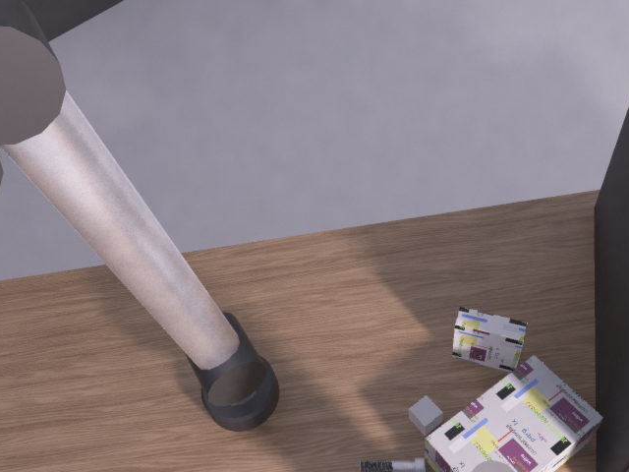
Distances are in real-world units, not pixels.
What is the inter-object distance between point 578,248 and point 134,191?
0.625m

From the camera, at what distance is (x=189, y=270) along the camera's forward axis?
0.520 metres

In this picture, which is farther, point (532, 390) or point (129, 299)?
point (129, 299)

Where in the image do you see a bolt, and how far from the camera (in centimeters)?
(395, 465), 63.6 centimeters

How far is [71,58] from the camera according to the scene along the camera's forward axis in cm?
259.7

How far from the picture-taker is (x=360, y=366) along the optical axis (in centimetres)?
73.4

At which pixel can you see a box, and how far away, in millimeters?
[516,425], 599 millimeters

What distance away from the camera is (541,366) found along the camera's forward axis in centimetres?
63.7

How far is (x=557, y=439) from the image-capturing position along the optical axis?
0.585 metres

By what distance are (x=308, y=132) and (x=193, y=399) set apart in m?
1.426

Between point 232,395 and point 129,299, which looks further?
point 129,299

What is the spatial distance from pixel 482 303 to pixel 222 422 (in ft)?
1.204

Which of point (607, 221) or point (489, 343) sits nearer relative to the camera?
point (489, 343)

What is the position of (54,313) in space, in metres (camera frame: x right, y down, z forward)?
(-0.390, 0.116, 0.855)

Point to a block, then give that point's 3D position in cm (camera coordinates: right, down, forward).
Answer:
(426, 415), at (12.6, 20.3, 65.5)

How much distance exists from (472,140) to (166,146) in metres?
1.073

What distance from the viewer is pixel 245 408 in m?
0.680

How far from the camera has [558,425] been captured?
594mm

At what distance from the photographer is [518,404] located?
0.613 meters

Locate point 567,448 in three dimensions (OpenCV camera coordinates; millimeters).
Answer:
(251, 211, 579)
